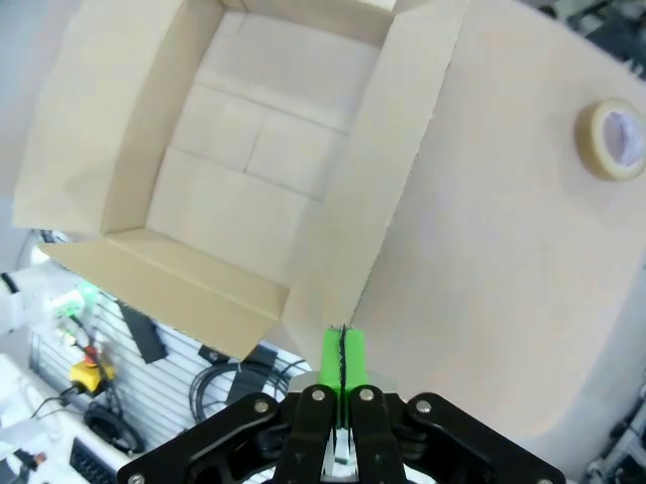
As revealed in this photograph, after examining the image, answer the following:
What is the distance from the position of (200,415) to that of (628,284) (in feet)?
2.674

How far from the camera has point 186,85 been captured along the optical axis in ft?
1.442

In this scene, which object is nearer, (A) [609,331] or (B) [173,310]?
(B) [173,310]

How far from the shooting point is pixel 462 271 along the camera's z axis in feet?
1.494

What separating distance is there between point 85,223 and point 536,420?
0.698 m

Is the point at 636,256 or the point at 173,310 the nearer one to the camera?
the point at 173,310

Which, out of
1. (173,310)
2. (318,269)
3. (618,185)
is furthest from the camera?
(618,185)

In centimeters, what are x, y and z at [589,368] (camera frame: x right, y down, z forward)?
(41.2, 18.6, 45.2)

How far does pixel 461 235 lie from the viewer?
449 mm

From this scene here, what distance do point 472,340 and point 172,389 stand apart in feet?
1.988

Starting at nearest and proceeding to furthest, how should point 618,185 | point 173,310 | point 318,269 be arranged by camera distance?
1. point 173,310
2. point 318,269
3. point 618,185

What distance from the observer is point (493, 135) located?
1.396 feet

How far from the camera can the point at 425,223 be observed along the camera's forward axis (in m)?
0.452

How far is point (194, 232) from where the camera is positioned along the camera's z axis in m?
0.483

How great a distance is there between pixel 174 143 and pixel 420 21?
358 millimetres

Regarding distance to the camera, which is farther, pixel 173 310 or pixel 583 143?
pixel 583 143

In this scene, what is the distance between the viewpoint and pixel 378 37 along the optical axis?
39.4cm

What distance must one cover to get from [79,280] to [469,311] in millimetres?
752

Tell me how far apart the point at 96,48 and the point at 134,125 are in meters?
0.110

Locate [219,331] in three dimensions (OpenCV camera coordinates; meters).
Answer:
(-0.093, 0.069, 0.298)

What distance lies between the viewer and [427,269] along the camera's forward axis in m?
0.460

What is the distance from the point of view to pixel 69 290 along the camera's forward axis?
25.38 inches

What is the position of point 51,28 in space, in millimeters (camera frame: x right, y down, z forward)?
(-539, -432, 466)
